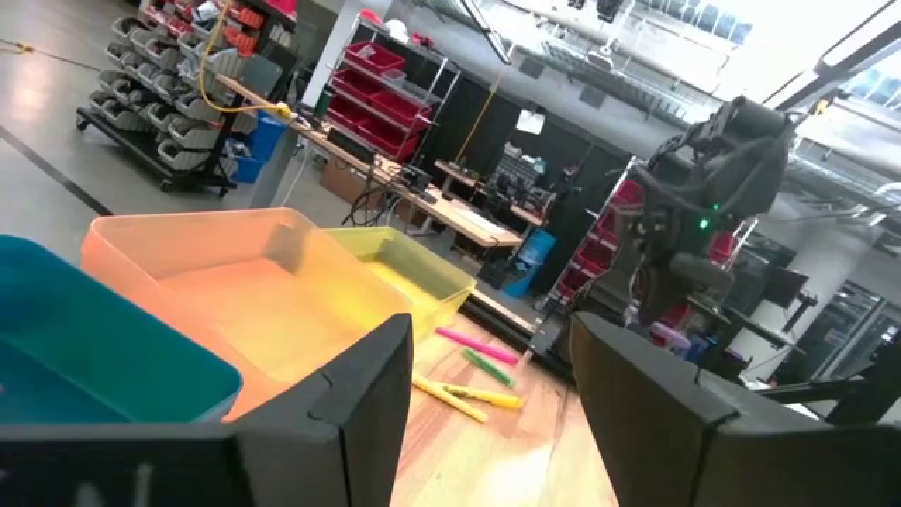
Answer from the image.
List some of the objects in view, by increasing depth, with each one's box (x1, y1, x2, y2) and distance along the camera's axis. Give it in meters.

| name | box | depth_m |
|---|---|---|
| teal plastic bin | [0, 235, 241, 424] | 0.300 |
| yellow marker | [412, 372, 487, 423] | 0.498 |
| yellow plastic bin | [82, 208, 411, 420] | 0.505 |
| wooden workbench | [391, 315, 617, 507] | 0.506 |
| yellow marker | [434, 382, 524, 410] | 0.553 |
| yellow plastic bin | [325, 227, 477, 341] | 0.796 |
| wooden workbench | [217, 75, 522, 248] | 2.180 |
| metal shelving rack | [76, 0, 275, 196] | 2.753 |
| blue plastic bin | [251, 110, 287, 162] | 3.304 |
| blue plastic bin | [231, 158, 266, 184] | 3.343 |
| red storage bin | [370, 90, 432, 132] | 5.137 |
| red storage bin | [358, 118, 418, 162] | 5.153 |
| red storage bin | [346, 41, 405, 75] | 5.173 |
| red storage bin | [332, 69, 383, 103] | 5.238 |
| red storage bin | [328, 96, 369, 132] | 5.285 |

